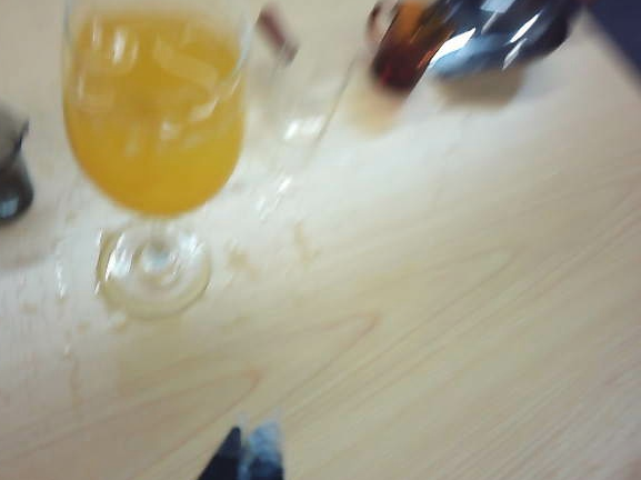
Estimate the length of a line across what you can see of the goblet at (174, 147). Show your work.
True span ≈ 6.9 cm
Opposite edges: (71, 145), (240, 149)
Apparent span = √((240 − 71)² + (149 − 145)²) = 169 px
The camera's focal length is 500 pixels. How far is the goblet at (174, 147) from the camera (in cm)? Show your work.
Depth = focal length × true span / apparent span = 500 × 6.9 / 169 = 20.4 cm
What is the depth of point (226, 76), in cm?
20.6
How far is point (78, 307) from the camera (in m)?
0.334
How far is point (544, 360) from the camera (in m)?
0.402
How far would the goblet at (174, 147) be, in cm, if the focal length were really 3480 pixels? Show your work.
Depth = focal length × true span / apparent span = 3480 × 6.9 / 169 = 142.1 cm
